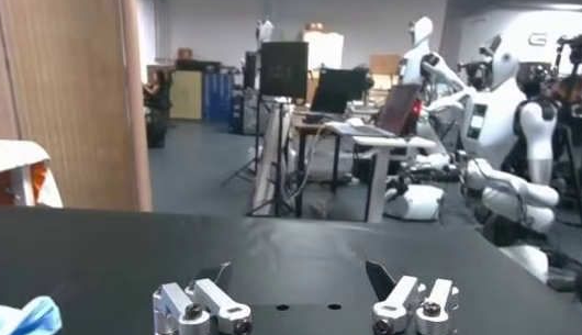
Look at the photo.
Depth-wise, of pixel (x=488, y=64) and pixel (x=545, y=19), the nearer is pixel (x=488, y=64).
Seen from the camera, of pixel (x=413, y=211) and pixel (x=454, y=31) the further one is pixel (x=454, y=31).
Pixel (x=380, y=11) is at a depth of 658 centimetres.
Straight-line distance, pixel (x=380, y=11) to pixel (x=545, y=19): 255 centimetres.
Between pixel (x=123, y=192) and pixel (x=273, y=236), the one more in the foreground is pixel (x=273, y=236).
